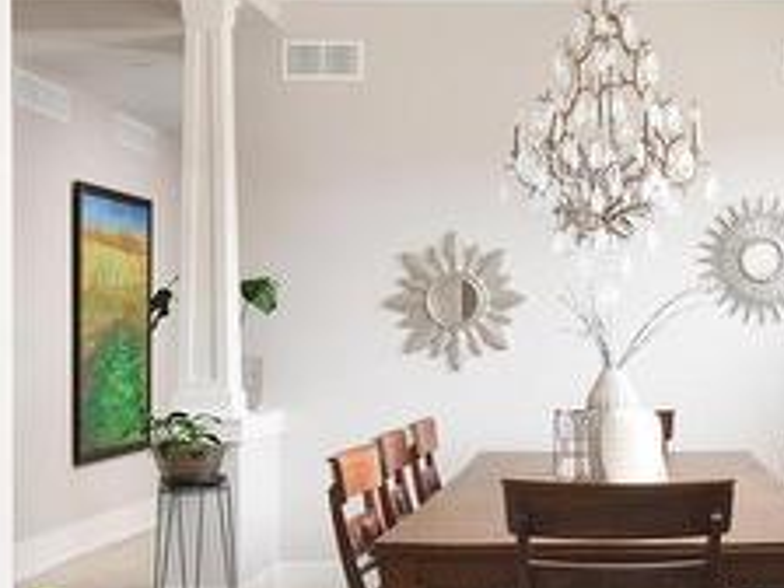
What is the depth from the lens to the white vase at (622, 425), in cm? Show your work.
Opposite edges: (622, 369), (622, 482)
Physical size parallel to the image plane ≈ 30.9 cm
Size in the image = 482 − 369 = 113 px
Focal length ≈ 1480 px
Depth = focal length × physical size ÷ size in the image = 1480 × 30.9 ÷ 113 = 404.7 cm
